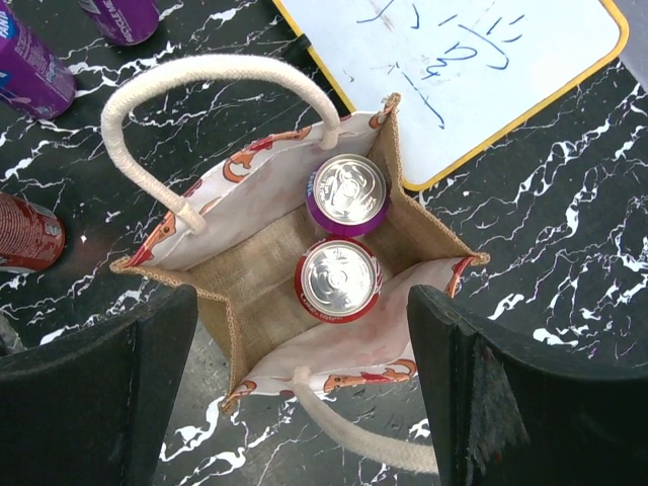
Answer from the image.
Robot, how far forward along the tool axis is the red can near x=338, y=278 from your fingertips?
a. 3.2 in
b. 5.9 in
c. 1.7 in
a. 3.2 in
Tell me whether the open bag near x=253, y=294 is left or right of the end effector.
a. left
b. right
a. left
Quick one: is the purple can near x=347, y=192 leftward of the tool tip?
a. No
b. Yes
a. No
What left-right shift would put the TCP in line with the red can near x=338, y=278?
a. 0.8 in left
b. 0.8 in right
b. 0.8 in right
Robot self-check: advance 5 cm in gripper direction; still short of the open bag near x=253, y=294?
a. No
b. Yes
b. Yes
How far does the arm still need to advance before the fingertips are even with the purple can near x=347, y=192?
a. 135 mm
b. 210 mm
a. 135 mm
